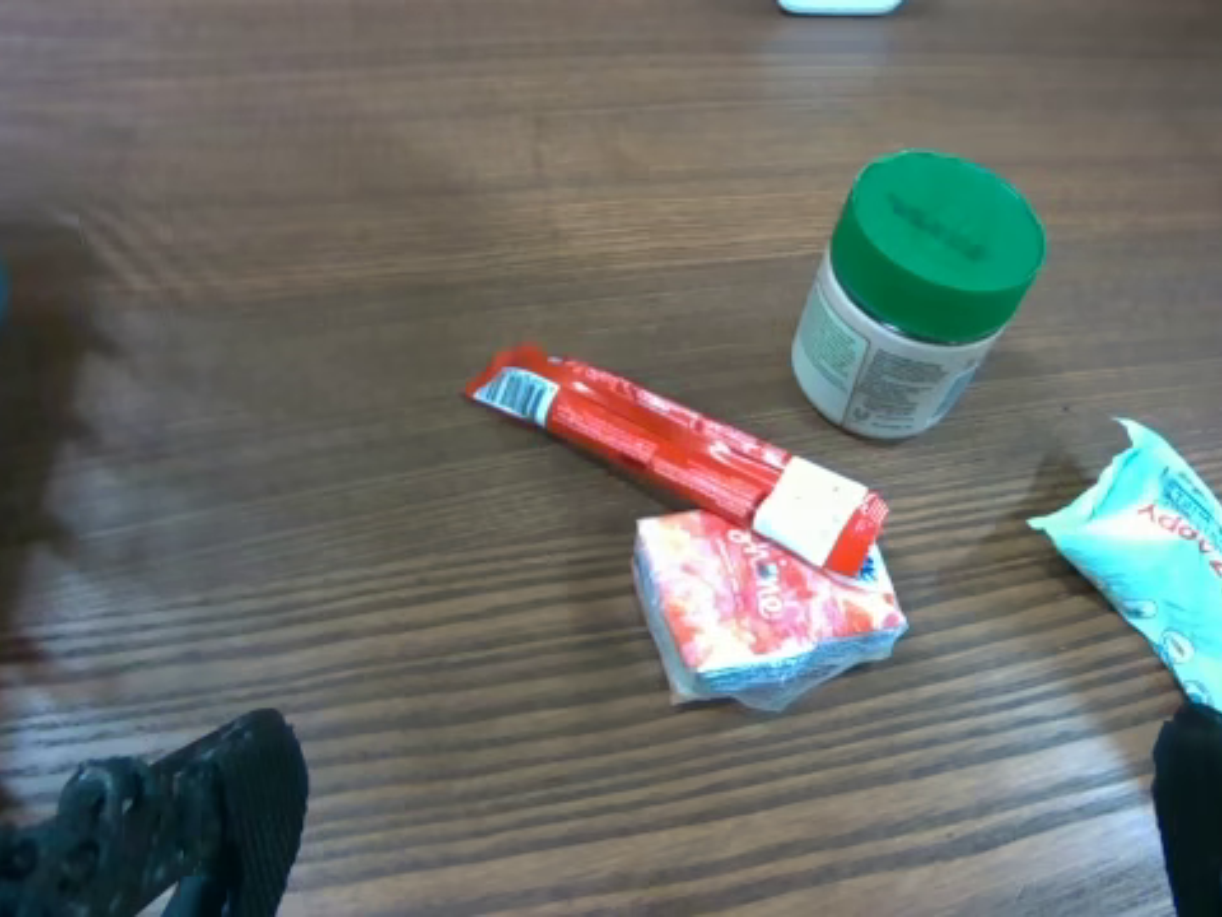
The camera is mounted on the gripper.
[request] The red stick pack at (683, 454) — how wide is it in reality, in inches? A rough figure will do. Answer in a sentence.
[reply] The real width of the red stick pack at (683, 454) is roughly 1 inch.
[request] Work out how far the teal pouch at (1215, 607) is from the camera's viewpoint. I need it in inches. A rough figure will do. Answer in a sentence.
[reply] From where the picture was taken, the teal pouch at (1215, 607) is about 11 inches away.
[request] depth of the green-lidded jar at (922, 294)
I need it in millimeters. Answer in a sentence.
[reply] Along the camera's viewing axis, the green-lidded jar at (922, 294) is 251 millimeters out.
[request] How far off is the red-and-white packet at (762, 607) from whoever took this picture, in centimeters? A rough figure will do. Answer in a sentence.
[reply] The distance from the camera to the red-and-white packet at (762, 607) is 24 centimeters.
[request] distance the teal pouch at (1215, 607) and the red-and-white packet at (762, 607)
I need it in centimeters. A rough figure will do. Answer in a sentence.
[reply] The straight-line distance between the teal pouch at (1215, 607) and the red-and-white packet at (762, 607) is 15 centimeters.
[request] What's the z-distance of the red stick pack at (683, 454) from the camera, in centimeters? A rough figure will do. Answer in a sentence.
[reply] The red stick pack at (683, 454) appears at a camera distance of 26 centimeters.
